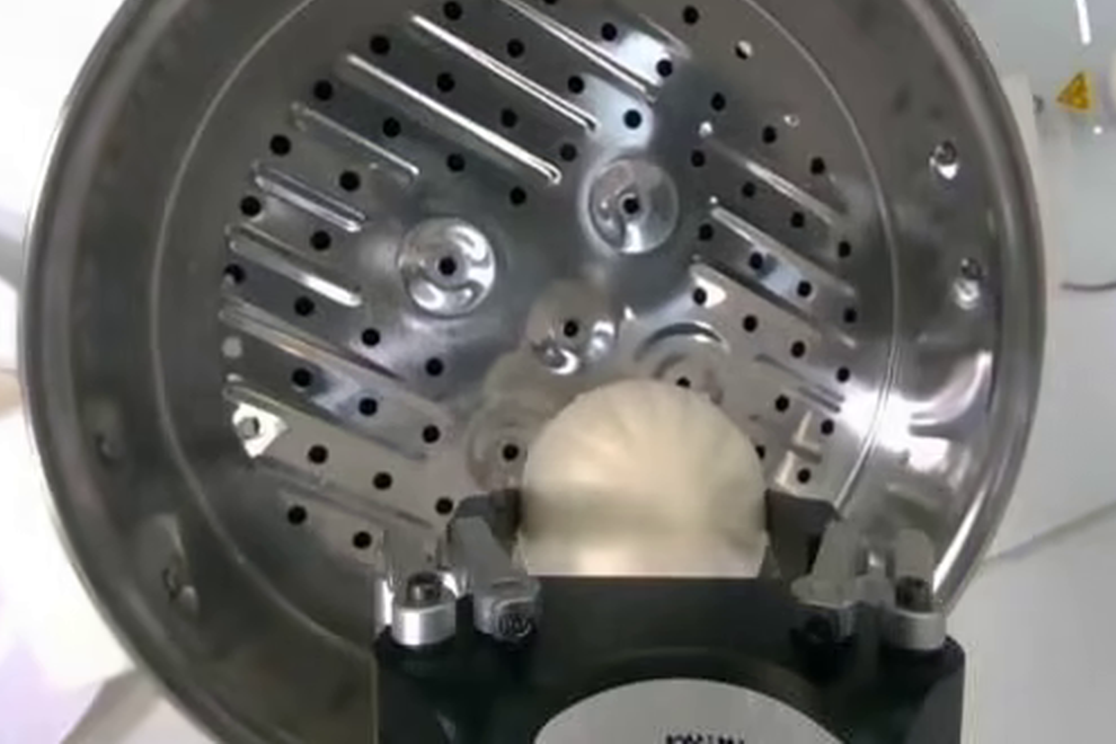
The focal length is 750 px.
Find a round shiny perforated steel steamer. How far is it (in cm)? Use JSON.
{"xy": [481, 165], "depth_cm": 26.5}
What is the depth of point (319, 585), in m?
0.266
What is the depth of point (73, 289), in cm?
18.5
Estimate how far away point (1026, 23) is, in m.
0.514
